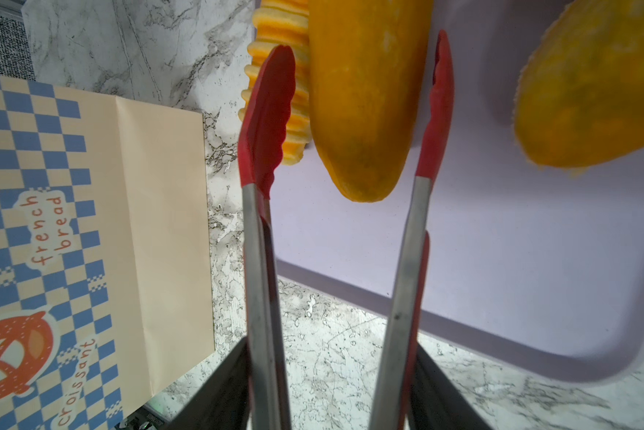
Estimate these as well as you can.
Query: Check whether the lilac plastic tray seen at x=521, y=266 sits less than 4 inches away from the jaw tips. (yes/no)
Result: No.
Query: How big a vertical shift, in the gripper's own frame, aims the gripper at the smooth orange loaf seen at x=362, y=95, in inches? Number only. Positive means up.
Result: +3.2
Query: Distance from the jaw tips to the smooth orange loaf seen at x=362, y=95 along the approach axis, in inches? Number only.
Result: 2.7
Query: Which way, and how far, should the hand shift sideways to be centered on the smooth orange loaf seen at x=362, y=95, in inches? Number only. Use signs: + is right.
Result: +0.6
